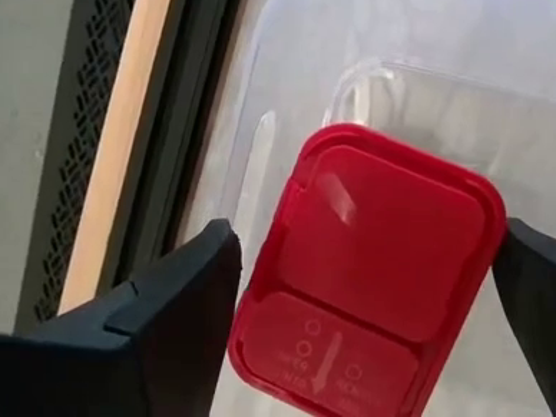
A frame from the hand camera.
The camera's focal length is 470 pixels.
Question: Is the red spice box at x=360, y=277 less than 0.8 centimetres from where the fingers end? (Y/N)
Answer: N

